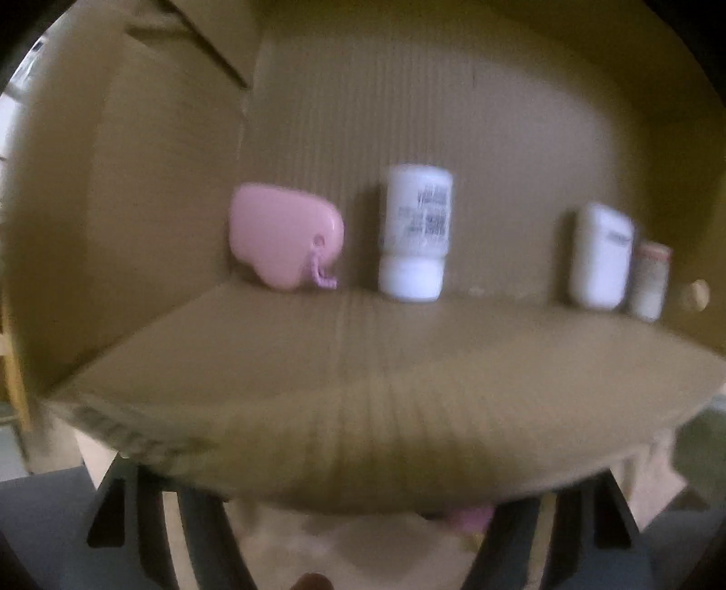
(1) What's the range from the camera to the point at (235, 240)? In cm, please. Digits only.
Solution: 10
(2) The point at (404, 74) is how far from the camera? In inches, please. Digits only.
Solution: 4
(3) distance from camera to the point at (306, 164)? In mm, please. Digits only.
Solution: 103
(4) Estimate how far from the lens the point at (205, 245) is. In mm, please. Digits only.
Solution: 91
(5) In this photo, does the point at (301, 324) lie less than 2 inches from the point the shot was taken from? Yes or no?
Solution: no
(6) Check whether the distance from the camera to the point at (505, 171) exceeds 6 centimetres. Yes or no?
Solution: yes
